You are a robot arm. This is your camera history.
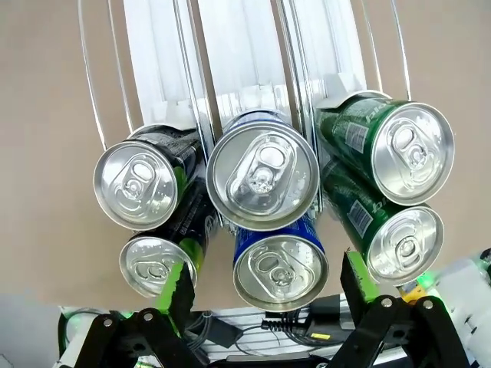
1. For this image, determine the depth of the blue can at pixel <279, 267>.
about 13.8 centimetres
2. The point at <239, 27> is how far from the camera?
about 22.2 centimetres
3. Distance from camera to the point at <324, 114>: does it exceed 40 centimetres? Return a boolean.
false
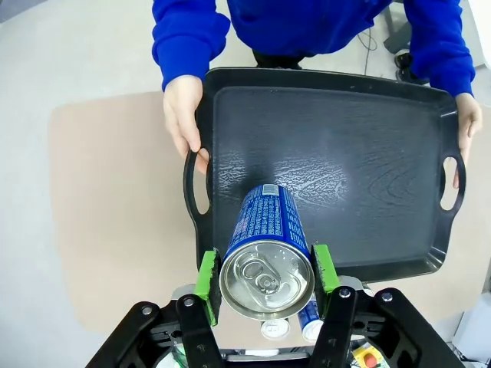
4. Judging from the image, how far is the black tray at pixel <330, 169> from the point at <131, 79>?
about 134.8 centimetres
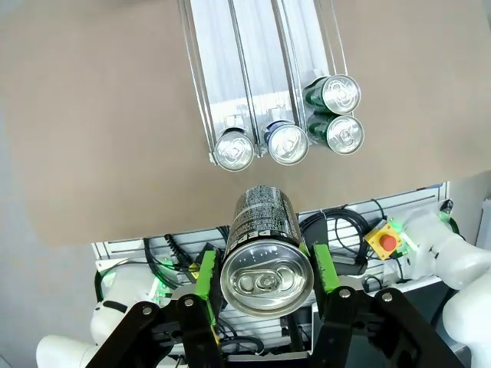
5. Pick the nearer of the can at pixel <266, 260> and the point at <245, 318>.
the can at pixel <266, 260>
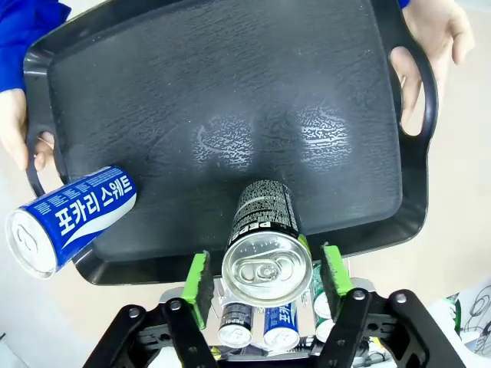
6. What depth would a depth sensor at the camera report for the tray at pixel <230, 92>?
about 24.1 centimetres
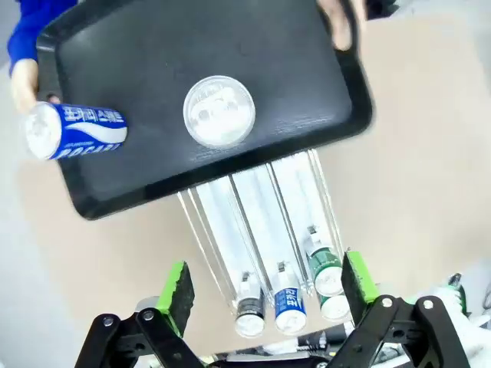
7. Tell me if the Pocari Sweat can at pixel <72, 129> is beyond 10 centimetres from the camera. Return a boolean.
true
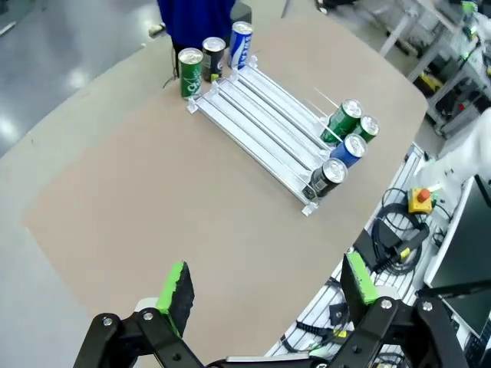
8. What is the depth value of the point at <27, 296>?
about 108.2 centimetres
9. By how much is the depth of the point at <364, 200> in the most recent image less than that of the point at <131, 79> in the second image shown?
69.7 centimetres
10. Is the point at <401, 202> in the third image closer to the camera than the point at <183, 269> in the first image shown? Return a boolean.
false
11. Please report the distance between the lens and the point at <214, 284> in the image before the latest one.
about 55.3 centimetres
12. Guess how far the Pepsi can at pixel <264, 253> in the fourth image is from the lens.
about 13.4 centimetres
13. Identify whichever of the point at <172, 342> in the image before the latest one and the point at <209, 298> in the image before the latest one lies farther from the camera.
the point at <209, 298> in the image before the latest one
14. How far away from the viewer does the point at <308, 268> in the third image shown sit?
about 12.7 centimetres
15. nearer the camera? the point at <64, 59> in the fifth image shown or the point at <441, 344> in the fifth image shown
the point at <441, 344> in the fifth image shown
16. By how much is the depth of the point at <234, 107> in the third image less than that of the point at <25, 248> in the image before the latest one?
20.1 centimetres
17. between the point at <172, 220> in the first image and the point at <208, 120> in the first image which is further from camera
the point at <208, 120> in the first image
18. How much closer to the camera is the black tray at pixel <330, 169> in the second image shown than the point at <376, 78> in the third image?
8.6 centimetres
